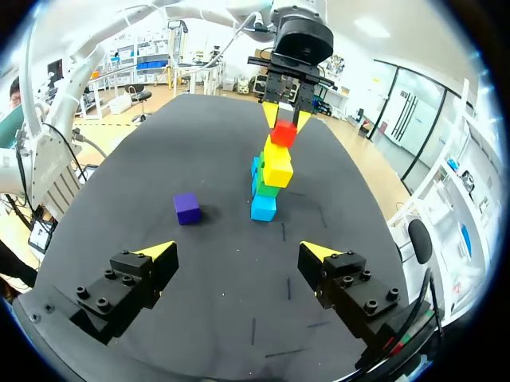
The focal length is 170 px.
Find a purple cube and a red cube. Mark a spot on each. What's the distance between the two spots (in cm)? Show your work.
Purple cube: at (185, 202), depth: about 21.4 cm
Red cube: at (284, 133), depth: about 22.1 cm
Difference in the image plane: about 16.3 cm
Depth difference = 22.1 - 21.4 = 0.7 cm
Total distance = sqrt(difference in the image plane^2 + depth difference^2) = sqrt(16.3^2 + 0.7^2) = 16.3 cm
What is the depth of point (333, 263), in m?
0.06
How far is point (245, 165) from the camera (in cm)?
34.2
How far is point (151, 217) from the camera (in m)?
0.22
